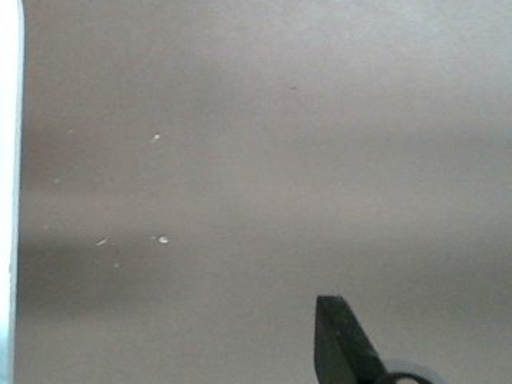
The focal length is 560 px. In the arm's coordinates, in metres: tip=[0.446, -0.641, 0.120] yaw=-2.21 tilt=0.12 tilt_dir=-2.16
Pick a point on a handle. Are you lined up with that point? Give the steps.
Handle: pixel (0, 205)
Spot straight below the gripper: (140, 225)
Offset right in the image ≈ -0.037 m
Offset up in the image ≈ 0.046 m
Image right, in the arm's axes = (cos(yaw), sin(yaw)) = (cos(-2.21), sin(-2.21)) = (-0.597, -0.803)
Image up, in the arm's axes = (-sin(yaw), cos(yaw)) = (0.803, -0.597)
Move = offset right × image right + offset up × image up = -0.037 × (-0.597, -0.803) + 0.046 × (0.803, -0.597) = (0.059, 0.002) m
Target = tip + move = (0.446, -0.641) + (0.059, 0.002) = (0.505, -0.639) m
Length of the move = √(0.059² + 0.002²) = 0.059 m
Lined up (within 0.02 m)? 0.059 ≥ 0.02, so no
